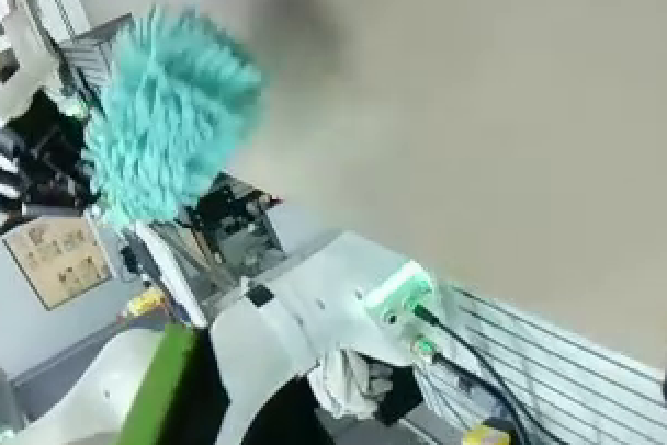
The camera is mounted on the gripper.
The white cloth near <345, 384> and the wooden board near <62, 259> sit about 131.1cm from each other.
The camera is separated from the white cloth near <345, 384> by 234.3cm.
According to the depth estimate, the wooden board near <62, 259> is 287.5cm from the camera.
